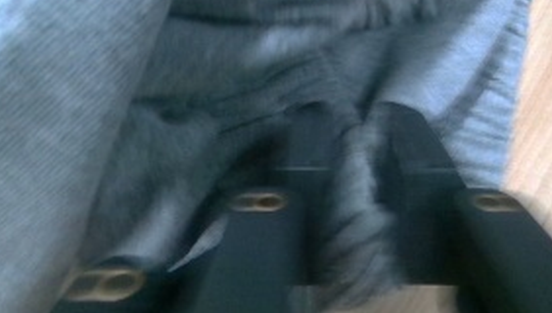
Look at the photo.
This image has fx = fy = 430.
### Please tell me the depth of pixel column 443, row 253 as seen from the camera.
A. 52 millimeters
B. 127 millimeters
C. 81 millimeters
C

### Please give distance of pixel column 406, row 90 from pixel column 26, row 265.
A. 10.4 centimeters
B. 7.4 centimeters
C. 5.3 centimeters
A

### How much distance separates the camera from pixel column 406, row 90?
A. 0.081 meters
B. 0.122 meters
B

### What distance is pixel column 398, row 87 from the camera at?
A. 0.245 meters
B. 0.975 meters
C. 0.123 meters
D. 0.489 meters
C

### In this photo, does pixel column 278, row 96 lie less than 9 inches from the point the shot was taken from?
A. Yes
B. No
A

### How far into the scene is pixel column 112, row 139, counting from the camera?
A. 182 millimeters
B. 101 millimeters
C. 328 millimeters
B

